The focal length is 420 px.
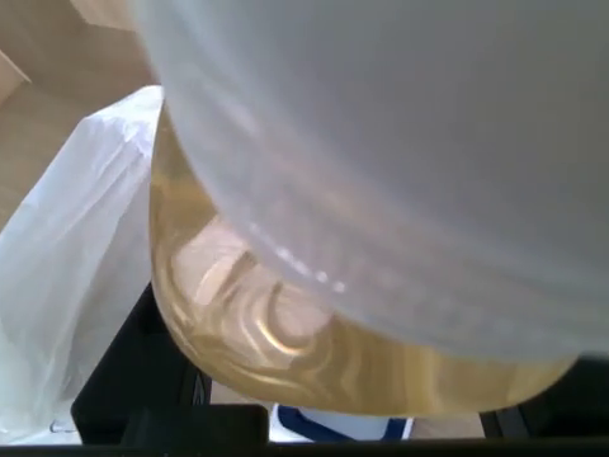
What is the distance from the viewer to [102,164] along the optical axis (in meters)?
0.41

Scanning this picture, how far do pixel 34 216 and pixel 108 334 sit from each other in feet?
0.43

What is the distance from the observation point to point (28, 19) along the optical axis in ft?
2.01

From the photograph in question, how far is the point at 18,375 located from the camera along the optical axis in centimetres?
35.6

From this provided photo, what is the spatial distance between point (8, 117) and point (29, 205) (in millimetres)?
366

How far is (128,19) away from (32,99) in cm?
20.2

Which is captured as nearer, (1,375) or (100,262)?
(1,375)

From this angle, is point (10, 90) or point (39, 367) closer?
point (39, 367)

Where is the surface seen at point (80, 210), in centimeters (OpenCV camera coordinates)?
(-22.2, -1.8, 40.2)

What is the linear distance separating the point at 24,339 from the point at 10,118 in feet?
1.40

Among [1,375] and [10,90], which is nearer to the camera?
[1,375]

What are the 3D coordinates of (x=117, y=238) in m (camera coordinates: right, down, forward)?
(-0.203, 0.010, 0.443)

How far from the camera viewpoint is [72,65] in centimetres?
67.0

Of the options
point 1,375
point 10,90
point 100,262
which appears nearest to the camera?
point 1,375

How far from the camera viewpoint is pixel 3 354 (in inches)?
13.75

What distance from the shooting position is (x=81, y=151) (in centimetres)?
40.2

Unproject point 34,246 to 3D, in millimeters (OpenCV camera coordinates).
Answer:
(-249, 17, 373)

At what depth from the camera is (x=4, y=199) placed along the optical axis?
535 mm

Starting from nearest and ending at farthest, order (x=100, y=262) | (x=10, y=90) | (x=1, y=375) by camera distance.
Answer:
(x=1, y=375)
(x=100, y=262)
(x=10, y=90)

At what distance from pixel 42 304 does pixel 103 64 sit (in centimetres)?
43.9

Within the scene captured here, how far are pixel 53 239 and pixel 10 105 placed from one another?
15.79 inches

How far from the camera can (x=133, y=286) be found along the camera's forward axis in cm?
42.7

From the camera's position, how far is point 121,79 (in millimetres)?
624
